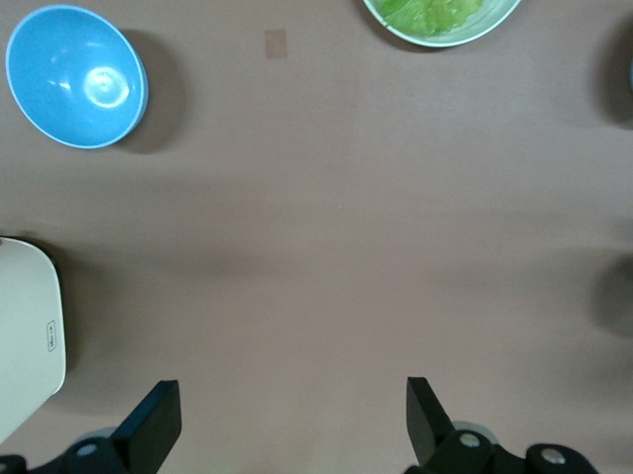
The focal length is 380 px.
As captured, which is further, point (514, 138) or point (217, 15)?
point (514, 138)

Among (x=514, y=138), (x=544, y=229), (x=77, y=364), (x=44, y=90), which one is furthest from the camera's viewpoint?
(x=77, y=364)

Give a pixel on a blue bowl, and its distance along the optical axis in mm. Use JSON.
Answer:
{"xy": [74, 80], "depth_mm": 422}

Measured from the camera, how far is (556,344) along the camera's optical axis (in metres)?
0.545

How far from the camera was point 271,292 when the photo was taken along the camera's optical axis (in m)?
0.514

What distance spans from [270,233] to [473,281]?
0.278 meters

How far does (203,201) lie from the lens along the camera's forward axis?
1.567 feet

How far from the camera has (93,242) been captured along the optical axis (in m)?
0.490

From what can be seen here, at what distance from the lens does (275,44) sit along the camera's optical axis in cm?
42.9

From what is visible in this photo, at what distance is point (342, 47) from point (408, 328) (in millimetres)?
369

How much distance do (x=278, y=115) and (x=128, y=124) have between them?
168 mm

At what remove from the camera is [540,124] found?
0.459 meters

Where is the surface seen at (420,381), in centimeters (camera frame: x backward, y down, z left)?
(-14.2, 5.2, -3.8)

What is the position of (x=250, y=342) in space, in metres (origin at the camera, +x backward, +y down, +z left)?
(-0.535, 0.141, 0.096)

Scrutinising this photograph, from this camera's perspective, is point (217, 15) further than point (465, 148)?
No

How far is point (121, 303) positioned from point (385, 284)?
0.357m

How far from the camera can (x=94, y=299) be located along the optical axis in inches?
20.17

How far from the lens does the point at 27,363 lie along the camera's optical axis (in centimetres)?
44.0
